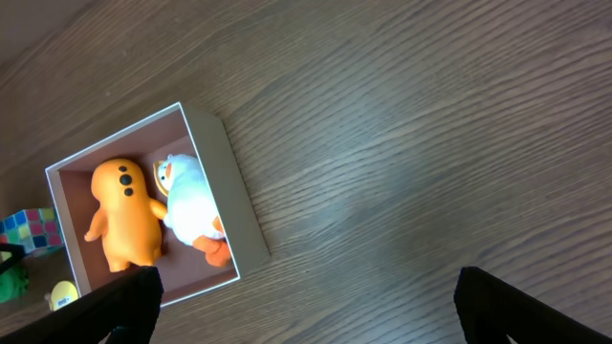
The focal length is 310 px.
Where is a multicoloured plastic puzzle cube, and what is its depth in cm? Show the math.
Position in the image: (31, 227)
Endpoints: (23, 211), (35, 255)
Apparent span = √((35 − 23)² + (255 − 211)²) = 46 px
True span ≈ 6.2 cm
Depth = focal length × true span ÷ apparent span = 310 × 6.2 ÷ 46 = 41.8 cm
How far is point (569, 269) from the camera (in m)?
0.315
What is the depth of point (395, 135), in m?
0.359
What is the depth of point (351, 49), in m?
0.374
